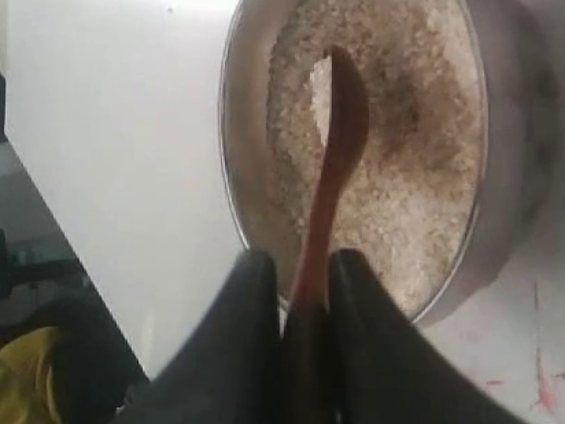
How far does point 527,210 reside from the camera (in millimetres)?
178

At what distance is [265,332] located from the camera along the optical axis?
0.093m

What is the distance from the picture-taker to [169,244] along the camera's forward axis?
1.622 feet

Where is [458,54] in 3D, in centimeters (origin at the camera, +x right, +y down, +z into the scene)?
(5.1, -4.5, 19.1)

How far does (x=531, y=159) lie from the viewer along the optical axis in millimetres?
170

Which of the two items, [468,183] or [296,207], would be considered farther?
[296,207]

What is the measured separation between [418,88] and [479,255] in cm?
7.0

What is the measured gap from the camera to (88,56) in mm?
639

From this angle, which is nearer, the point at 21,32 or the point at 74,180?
the point at 74,180

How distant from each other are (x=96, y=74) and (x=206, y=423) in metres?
0.587

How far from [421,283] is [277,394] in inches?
4.60

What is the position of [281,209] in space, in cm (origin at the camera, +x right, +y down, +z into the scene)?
(0.0, -0.1, 26.9)

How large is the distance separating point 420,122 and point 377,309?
142mm

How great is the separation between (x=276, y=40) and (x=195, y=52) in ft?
0.630

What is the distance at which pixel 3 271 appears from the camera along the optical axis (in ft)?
3.534

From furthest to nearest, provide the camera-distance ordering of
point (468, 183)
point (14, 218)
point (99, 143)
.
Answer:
point (14, 218) > point (99, 143) > point (468, 183)

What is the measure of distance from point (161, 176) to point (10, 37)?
0.573 m

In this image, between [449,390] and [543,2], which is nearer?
[449,390]

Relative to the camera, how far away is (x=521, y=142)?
0.541 ft

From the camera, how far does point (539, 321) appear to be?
229 millimetres

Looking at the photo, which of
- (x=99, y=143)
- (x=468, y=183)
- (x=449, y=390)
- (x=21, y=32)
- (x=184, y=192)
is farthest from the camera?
(x=21, y=32)

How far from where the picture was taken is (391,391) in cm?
7.2

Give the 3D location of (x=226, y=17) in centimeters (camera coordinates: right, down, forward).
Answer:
(-3.4, -11.8, 39.9)
